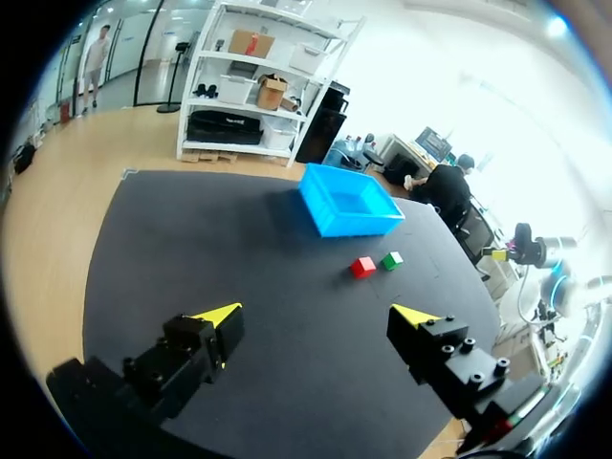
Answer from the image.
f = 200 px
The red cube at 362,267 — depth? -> 35.8 centimetres
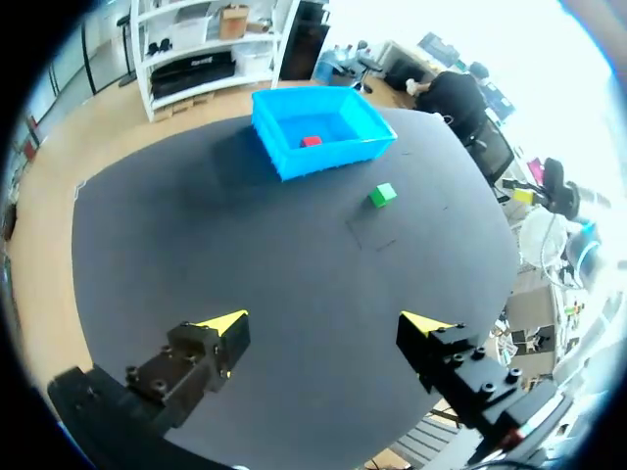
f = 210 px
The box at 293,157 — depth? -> 26.5 centimetres
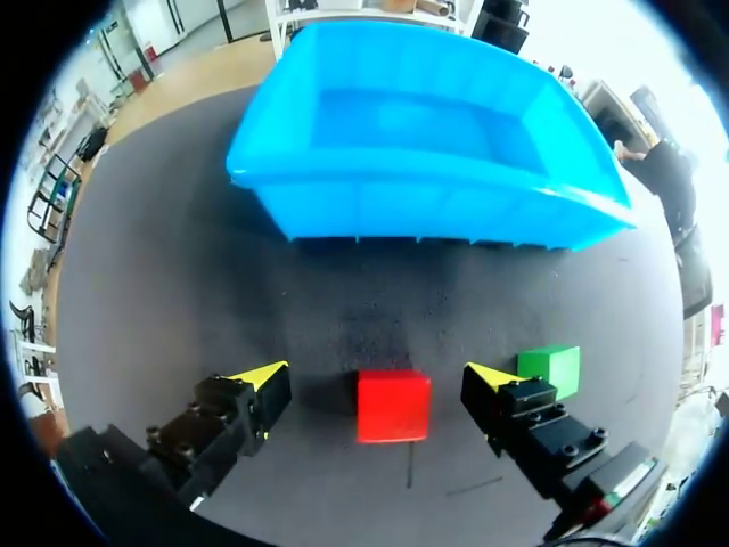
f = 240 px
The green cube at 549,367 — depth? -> 9.5 centimetres
